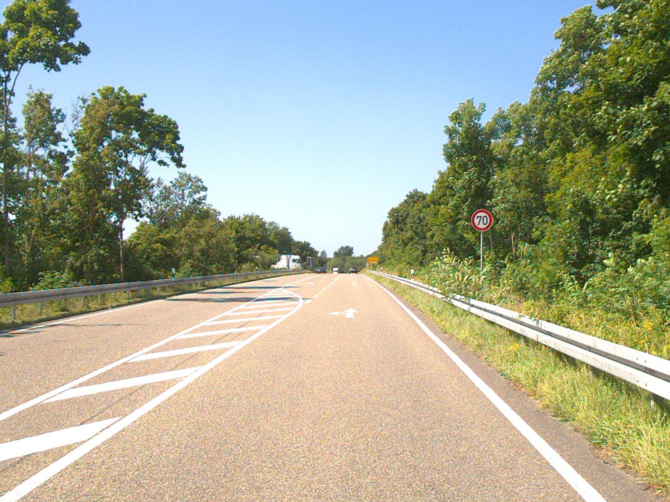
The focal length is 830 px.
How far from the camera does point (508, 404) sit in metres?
9.10

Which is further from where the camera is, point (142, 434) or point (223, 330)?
point (223, 330)

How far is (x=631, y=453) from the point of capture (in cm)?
626

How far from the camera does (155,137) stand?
52.4 metres

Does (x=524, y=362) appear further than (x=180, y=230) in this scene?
No

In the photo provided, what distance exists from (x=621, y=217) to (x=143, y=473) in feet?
64.5

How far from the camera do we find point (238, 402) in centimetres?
924

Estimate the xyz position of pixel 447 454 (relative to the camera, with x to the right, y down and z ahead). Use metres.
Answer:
(0.91, 1.58, 6.64)

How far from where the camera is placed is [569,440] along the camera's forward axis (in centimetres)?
720

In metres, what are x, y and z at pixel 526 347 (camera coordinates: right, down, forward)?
(2.65, 1.27, 11.33)

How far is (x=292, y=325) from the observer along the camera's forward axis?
21.1 meters

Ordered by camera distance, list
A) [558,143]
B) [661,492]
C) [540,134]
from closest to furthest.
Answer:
[661,492], [558,143], [540,134]

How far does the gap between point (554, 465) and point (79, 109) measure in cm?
4131

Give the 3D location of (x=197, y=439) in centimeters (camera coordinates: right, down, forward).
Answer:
(-121, 159, 729)

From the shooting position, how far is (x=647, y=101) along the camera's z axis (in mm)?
20801

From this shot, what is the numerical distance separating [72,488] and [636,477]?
402 centimetres

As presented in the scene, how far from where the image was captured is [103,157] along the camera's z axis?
43.2 metres

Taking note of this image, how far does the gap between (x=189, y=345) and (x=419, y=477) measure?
10.5m

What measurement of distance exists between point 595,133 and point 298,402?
56.7ft

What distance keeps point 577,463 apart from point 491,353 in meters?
6.73

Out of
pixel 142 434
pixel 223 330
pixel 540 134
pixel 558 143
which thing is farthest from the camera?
pixel 540 134

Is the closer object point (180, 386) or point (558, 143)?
point (180, 386)

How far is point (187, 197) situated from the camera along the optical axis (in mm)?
77345
